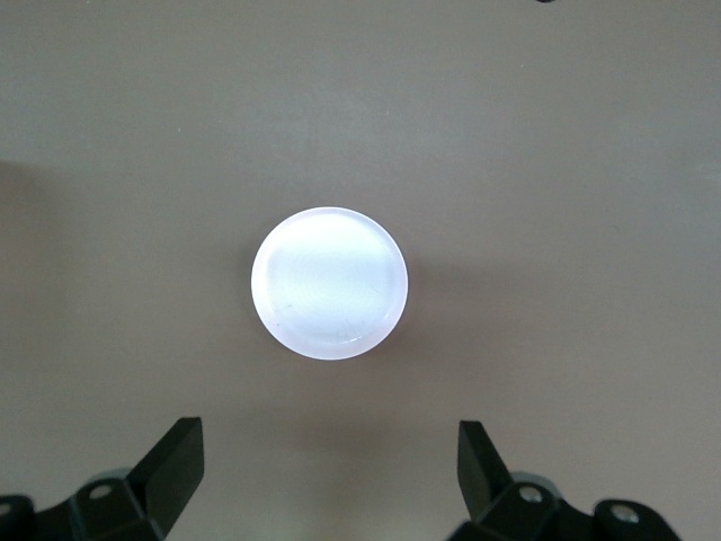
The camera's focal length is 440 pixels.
How far forward must the end effector still travel before its fingertips draw level with the white plate at [329, 282] in cm? 37.0 centimeters
State whether the white plate at [329, 282] appears left or right of the gripper. left
